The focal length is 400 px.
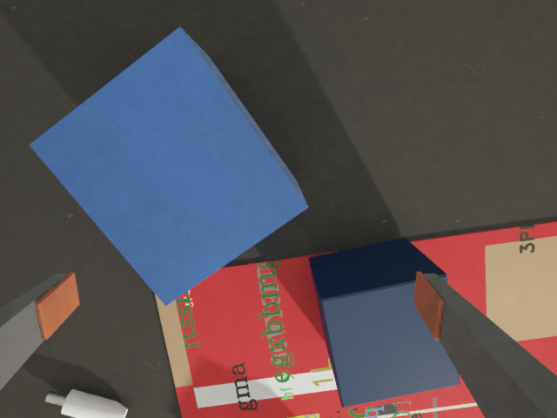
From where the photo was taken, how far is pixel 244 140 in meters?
0.131

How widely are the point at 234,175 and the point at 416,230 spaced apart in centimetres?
11.2

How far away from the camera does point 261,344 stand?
0.705 ft

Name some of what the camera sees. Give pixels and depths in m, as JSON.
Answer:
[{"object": "cube", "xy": [379, 323], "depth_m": 0.158}, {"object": "block", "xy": [172, 167], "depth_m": 0.133}, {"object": "plug", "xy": [86, 405], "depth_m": 0.210}]

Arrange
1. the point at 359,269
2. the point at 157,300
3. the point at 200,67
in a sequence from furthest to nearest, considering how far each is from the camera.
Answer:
the point at 157,300 → the point at 359,269 → the point at 200,67

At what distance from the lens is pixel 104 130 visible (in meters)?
0.130

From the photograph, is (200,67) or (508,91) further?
(508,91)

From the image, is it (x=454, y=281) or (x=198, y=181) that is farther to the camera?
(x=454, y=281)

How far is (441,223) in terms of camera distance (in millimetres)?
204

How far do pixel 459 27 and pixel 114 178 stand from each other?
163mm

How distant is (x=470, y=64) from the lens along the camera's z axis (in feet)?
0.613

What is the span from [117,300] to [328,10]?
175 mm

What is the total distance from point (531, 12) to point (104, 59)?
195 millimetres

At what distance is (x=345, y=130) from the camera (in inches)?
7.57

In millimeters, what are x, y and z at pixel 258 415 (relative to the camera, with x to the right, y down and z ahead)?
(-11, 116, 224)

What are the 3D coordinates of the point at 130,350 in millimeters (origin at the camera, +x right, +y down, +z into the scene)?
(-79, 76, 215)

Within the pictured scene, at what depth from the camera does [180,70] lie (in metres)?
0.126

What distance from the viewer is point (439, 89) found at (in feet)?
0.620
